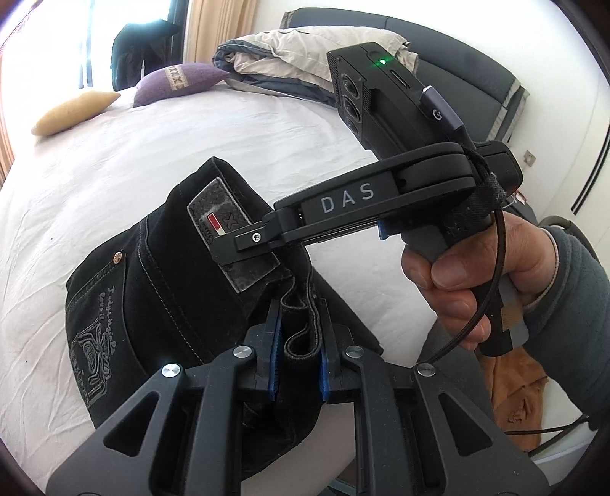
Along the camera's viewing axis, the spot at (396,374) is 7.0 cm out.
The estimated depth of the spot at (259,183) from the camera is 37.9 cm.
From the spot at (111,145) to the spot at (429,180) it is 63.2 cm.
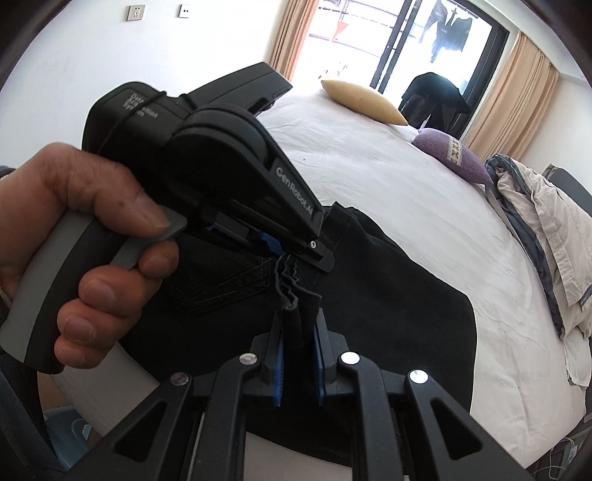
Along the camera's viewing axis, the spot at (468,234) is 46.7 cm out.
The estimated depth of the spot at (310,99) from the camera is 71.9 cm.
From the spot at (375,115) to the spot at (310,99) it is 27.6 cm.
